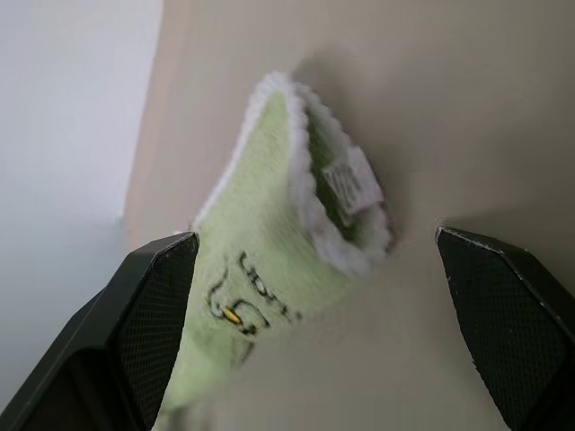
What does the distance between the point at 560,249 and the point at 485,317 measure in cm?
2.3

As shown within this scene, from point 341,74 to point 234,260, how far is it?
3.21 inches

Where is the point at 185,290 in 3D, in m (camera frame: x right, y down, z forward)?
(-0.025, 0.019, 0.091)

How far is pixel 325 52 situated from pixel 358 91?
0.089 ft

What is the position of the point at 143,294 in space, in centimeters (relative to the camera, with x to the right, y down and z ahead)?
(-2.5, 1.4, 6.4)

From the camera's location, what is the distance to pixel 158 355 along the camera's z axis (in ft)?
0.23

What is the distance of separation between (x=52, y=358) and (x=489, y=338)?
0.08 meters

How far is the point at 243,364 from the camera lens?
0.20m

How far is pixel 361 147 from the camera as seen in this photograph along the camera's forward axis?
116 mm

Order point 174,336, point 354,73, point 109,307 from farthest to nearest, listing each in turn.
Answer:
point 354,73 → point 174,336 → point 109,307

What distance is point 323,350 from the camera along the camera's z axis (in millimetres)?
134

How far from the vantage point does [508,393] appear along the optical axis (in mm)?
69

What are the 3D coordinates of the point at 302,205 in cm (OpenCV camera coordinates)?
(0.6, -0.3, 10.3)

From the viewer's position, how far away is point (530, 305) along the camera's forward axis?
6.4cm

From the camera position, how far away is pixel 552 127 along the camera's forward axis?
0.254 ft

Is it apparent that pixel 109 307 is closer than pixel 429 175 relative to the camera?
Yes

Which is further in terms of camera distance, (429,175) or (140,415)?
(429,175)

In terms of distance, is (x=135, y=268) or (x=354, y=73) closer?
(x=135, y=268)

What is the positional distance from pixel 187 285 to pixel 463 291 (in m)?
0.07

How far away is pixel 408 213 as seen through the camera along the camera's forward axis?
10.3 cm

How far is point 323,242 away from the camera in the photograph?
10.2 cm

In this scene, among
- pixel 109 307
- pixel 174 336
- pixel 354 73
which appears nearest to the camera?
pixel 109 307
